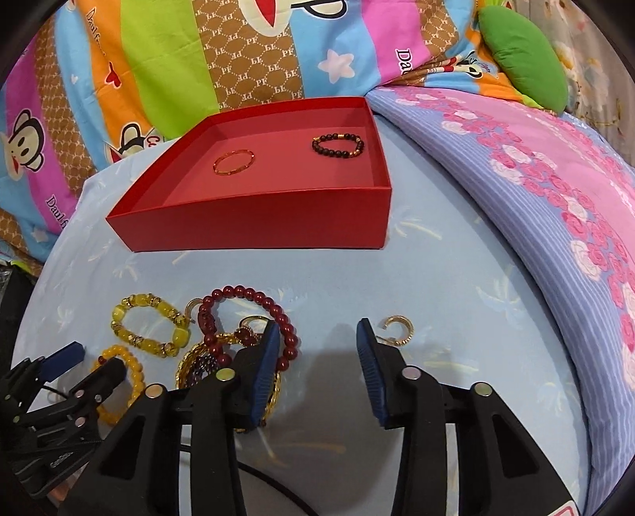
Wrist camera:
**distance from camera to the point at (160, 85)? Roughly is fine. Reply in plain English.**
That's 26 centimetres.

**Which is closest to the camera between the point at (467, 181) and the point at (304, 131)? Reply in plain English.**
The point at (467, 181), it seems.

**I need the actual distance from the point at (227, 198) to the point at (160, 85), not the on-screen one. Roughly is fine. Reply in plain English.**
Somewhere around 36 centimetres.

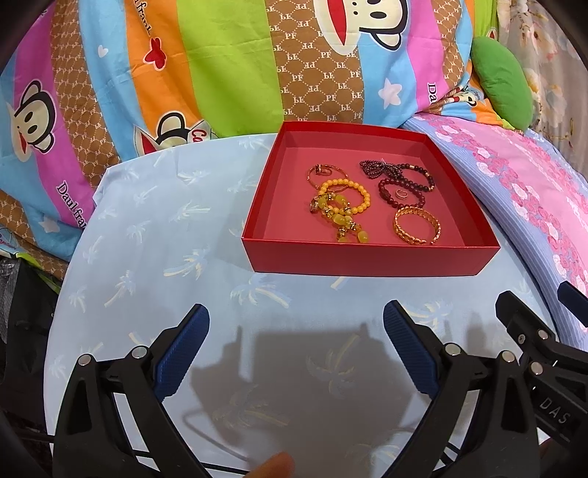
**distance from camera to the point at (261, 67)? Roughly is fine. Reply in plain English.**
That's 28 centimetres.

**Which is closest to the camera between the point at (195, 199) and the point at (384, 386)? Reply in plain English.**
The point at (384, 386), it seems.

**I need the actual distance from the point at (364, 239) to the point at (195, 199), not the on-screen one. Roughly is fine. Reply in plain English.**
Somewhere around 22 centimetres.

